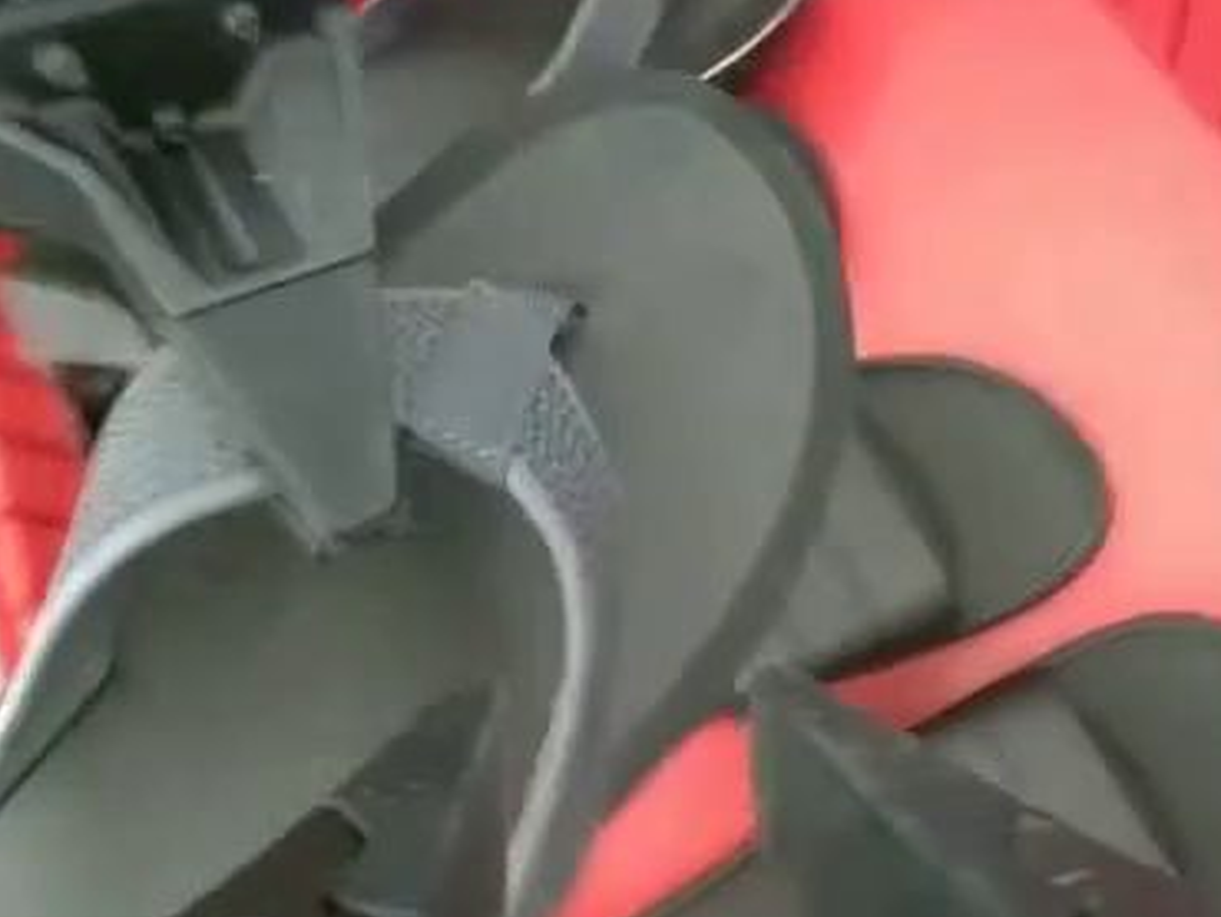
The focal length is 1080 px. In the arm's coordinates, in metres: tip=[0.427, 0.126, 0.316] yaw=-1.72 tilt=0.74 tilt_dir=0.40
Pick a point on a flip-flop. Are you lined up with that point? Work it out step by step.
Flip-flop: at (458, 541)
Going straight down, the gripper lands at: (944, 779)
Error right in the image ≈ -0.041 m
Error up in the image ≈ 0.029 m
Image right, in the arm's axes = (cos(yaw), sin(yaw)) = (cos(-1.72), sin(-1.72)) = (-0.149, -0.989)
Image up, in the arm's axes = (-sin(yaw), cos(yaw)) = (0.989, -0.149)
Move = error right × image right + error up × image up = -0.041 × (-0.149, -0.989) + 0.029 × (0.989, -0.149) = (0.035, 0.036) m
New position = tip + move = (0.427, 0.126) + (0.035, 0.036) = (0.462, 0.162) m
Distance to move = √(0.035² + 0.036²) = 0.050 m
Lined up (within 0.02 m)? 0.050 ≥ 0.02, so no
